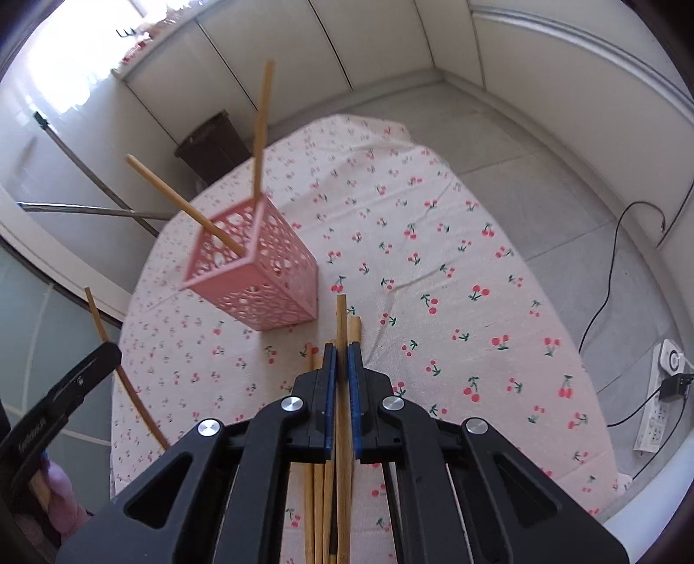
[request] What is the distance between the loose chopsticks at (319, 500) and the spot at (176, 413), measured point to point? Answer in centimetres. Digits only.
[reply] 20.4
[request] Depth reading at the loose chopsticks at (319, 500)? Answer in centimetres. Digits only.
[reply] 15.6
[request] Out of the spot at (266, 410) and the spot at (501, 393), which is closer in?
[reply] spot at (266, 410)
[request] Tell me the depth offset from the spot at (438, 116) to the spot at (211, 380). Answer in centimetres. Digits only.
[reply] -51.8
